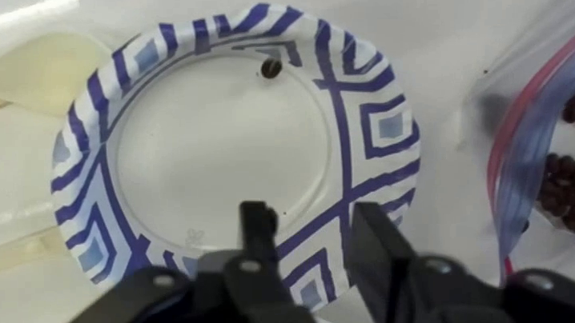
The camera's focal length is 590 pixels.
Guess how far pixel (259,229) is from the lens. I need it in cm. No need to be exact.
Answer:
15
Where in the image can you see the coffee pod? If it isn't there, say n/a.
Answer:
n/a
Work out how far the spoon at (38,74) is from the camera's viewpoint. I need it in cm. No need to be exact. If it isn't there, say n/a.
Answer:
22
